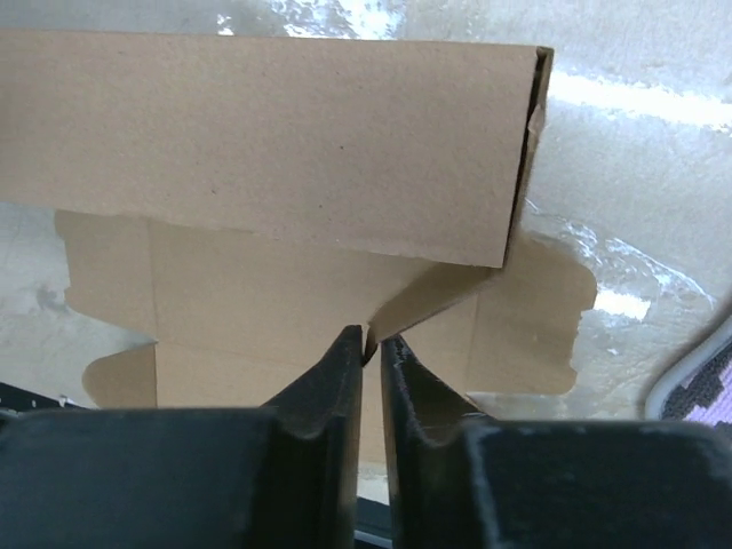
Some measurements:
Prompt: Which is nearer to us in this shot, the spot at pixel (127, 301) or the spot at pixel (208, 140)?
Response: The spot at pixel (208, 140).

Prompt: how far apart the spot at pixel (268, 326) and the spot at pixel (72, 287)
Response: Approximately 4.9 inches.

Prompt: I want the one farther from the camera, the spot at pixel (72, 287) or the spot at pixel (427, 122).
Response: The spot at pixel (72, 287).

Prompt: Between the spot at pixel (214, 332) and the spot at pixel (508, 334), what's closest to the camera?
Response: The spot at pixel (508, 334).

Prompt: Give the depth of the spot at pixel (268, 326) relative to the camera.
Response: Approximately 9.2 inches.

Prompt: how far between the spot at pixel (427, 122) and the spot at pixel (214, 332)
Response: Approximately 7.2 inches.

